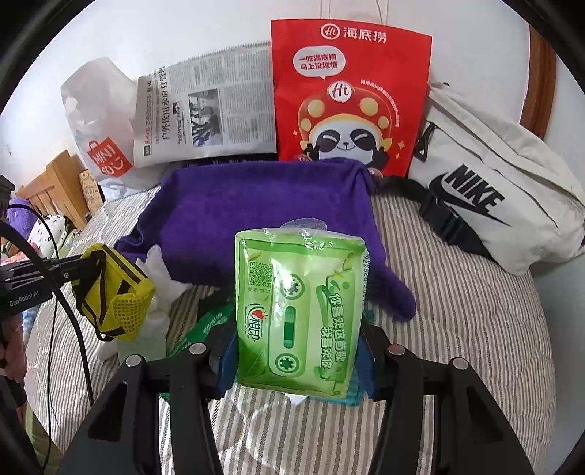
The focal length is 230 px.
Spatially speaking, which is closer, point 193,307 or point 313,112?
point 193,307

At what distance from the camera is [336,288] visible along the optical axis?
0.278ft

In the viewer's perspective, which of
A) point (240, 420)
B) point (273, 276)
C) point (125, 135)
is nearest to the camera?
point (273, 276)

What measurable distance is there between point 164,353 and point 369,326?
0.21 metres

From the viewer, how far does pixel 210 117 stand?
0.32 metres

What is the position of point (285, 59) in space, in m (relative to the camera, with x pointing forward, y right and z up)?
(0.240, -0.017, 0.272)

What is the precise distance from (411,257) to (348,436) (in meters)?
0.22

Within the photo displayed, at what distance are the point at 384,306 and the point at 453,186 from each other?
0.21 m

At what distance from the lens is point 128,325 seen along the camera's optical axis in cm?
14.1

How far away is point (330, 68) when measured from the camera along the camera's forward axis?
0.796 feet

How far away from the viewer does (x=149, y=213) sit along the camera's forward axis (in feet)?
0.95

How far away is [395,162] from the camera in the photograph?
0.33 m

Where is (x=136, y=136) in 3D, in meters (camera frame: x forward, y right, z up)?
(0.289, -0.288, 0.200)

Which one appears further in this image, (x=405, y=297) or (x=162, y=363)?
(x=405, y=297)

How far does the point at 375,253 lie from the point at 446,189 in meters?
0.18

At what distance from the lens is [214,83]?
0.27 m

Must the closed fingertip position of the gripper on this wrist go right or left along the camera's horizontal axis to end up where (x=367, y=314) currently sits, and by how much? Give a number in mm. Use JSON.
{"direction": "right", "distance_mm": 65}

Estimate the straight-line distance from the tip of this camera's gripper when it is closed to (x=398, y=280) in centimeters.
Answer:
12.8

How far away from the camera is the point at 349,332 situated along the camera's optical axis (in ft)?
0.27

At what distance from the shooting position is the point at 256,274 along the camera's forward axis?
0.289 feet

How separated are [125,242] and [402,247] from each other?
377 mm

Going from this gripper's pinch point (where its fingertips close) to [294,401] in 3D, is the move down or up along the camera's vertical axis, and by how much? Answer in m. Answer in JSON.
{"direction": "down", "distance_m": 0.085}

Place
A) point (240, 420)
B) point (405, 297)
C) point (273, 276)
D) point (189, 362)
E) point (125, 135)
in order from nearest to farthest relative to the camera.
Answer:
1. point (189, 362)
2. point (273, 276)
3. point (240, 420)
4. point (405, 297)
5. point (125, 135)

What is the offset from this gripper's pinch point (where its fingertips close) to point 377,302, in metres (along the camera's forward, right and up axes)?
(0.092, 0.083, -0.021)

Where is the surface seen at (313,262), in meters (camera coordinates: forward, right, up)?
(0.086, 0.006, -0.006)

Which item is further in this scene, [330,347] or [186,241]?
[186,241]

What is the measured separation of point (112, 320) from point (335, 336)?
0.577ft
